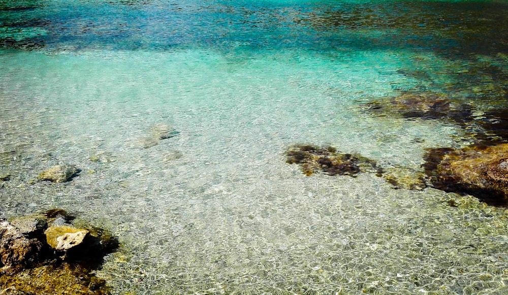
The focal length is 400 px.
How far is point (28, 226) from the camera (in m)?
3.166
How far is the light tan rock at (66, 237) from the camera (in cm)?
314.1
